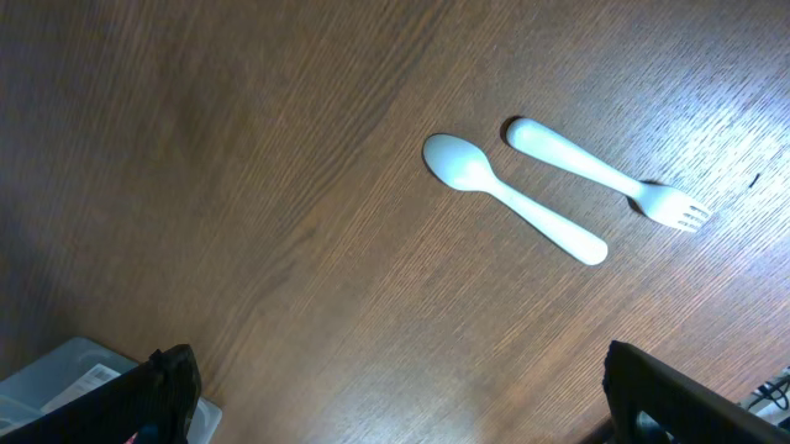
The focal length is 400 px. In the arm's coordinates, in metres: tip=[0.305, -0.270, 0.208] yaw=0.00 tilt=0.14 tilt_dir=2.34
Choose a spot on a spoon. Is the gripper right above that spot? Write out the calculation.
Spoon: pixel (457, 160)
Where the gripper would land: (421, 174)
Offset right in the picture ≈ 0.025 m
Offset up in the picture ≈ 0.013 m
Picture right, in the arm's axes = (cos(yaw), sin(yaw)) = (cos(0.00), sin(0.00)) = (1.000, 0.000)
Picture up, in the arm's axes = (-sin(yaw), cos(yaw)) = (0.000, 1.000)
Move = offset right × picture right + offset up × picture up = 0.025 × (1.000, 0.000) + 0.013 × (0.000, 1.000) = (0.025, 0.013) m
New position = tip + move = (0.305, -0.270) + (0.025, 0.013) = (0.330, -0.257) m
Distance to move = √(0.025² + 0.013²) = 0.028 m
Lined up (within 0.02 m)? 0.028 ≥ 0.02, so no
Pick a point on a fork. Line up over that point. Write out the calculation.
Fork: pixel (668, 205)
Where the gripper would land: (421, 174)
Offset right in the picture ≈ 0.173 m
Offset up in the picture ≈ -0.015 m
Picture right, in the arm's axes = (cos(yaw), sin(yaw)) = (cos(0.00), sin(0.00)) = (1.000, 0.000)
Picture up, in the arm's axes = (-sin(yaw), cos(yaw)) = (0.000, 1.000)
Move = offset right × picture right + offset up × picture up = 0.173 × (1.000, 0.000) + (-0.015) × (0.000, 1.000) = (0.173, -0.015) m
New position = tip + move = (0.305, -0.270) + (0.173, -0.015) = (0.478, -0.285) m
Distance to move = √(0.173² + (-0.015)²) = 0.174 m
Already lined up (within 0.02 m)? 0.174 ≥ 0.02, so no
